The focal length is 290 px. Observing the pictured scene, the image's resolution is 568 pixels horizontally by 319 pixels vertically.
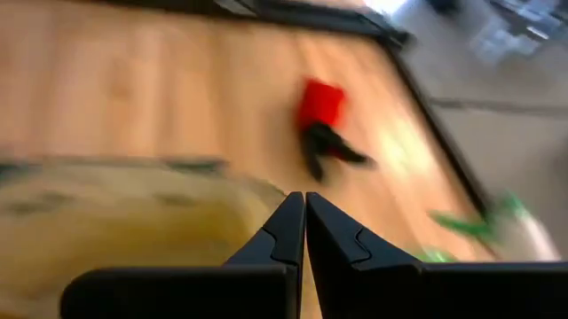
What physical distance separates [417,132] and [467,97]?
2.07m

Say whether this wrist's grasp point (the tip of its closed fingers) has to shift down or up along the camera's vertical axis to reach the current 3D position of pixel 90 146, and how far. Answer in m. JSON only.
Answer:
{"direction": "up", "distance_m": 0.030}

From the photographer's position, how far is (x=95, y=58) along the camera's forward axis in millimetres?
363

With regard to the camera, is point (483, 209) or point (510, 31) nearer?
point (483, 209)

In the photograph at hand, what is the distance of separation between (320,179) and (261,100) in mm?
141

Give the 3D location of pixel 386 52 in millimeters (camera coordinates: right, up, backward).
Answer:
(207, 210, -575)

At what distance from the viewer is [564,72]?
2891 mm

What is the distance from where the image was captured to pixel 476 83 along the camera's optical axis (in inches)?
89.84

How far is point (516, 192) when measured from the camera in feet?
5.79

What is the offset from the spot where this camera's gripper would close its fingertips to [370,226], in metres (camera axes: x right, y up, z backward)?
(0.096, -0.066, -0.240)

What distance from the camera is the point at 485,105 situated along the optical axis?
7.169 ft

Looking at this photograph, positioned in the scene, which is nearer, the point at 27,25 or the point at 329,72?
the point at 27,25

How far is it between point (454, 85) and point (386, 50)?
1965 millimetres

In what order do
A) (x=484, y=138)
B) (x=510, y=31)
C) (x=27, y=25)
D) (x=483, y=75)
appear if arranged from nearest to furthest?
(x=27, y=25)
(x=484, y=138)
(x=483, y=75)
(x=510, y=31)

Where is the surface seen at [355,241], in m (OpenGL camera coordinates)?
(0.017, -0.020, -0.067)

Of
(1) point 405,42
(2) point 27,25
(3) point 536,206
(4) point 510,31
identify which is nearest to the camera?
(2) point 27,25

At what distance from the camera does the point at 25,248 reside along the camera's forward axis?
0.783 feet

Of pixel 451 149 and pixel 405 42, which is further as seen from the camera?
pixel 405 42

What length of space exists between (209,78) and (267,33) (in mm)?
159

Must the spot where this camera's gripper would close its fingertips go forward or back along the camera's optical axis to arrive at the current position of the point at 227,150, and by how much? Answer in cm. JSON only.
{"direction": "forward", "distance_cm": 23.9}

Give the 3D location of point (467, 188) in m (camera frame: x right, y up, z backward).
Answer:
(0.276, -0.047, -0.428)

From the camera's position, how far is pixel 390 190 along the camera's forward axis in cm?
38.8

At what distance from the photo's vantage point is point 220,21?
0.47m

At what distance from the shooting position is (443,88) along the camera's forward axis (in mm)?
2105

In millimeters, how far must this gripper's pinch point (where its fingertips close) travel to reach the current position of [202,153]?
250

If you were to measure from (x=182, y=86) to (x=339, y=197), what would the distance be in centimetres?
25.0

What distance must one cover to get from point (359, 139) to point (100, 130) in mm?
332
